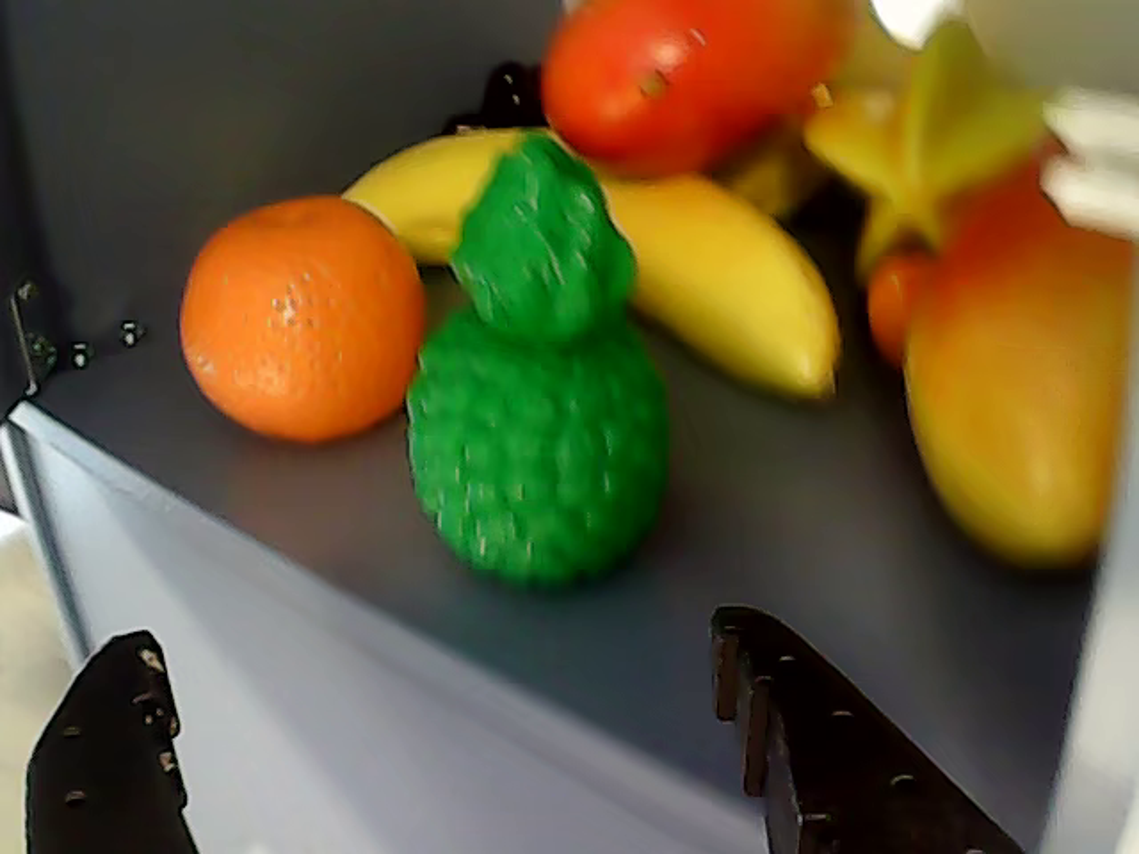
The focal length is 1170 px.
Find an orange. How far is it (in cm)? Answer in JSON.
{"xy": [303, 303], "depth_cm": 22.1}
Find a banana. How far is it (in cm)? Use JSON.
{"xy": [725, 280], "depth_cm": 24.4}
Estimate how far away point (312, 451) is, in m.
0.236
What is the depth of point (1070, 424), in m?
0.172
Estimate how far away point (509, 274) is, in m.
0.167
